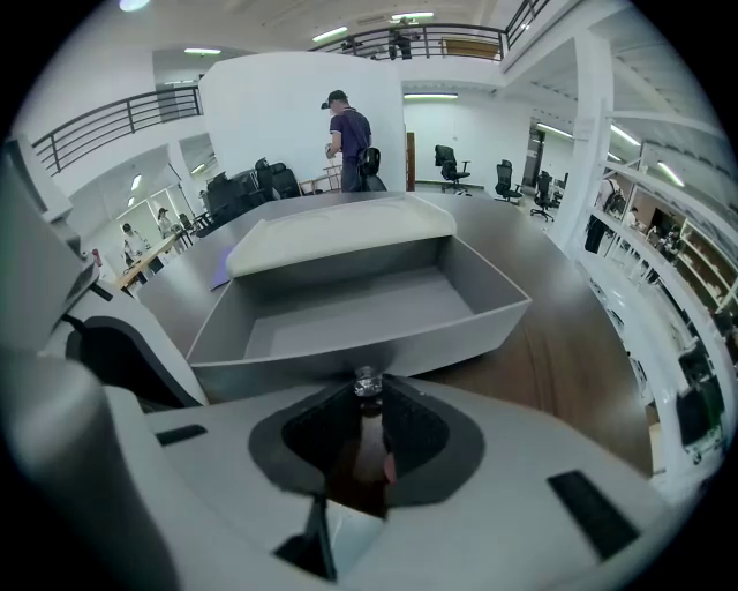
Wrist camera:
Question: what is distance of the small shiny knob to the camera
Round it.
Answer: 10 centimeters

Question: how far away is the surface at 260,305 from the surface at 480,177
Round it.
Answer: 546 centimeters

